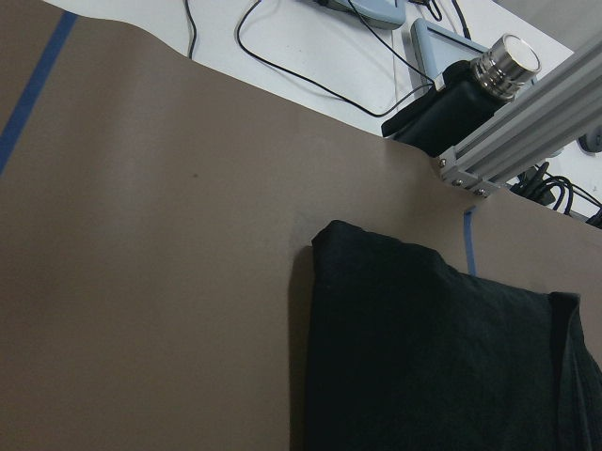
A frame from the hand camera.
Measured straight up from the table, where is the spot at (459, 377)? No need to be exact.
about 2 centimeters
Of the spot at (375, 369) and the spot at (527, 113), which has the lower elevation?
the spot at (375, 369)
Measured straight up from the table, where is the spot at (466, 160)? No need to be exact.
about 3 centimeters
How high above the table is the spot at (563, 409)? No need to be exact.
about 2 centimeters
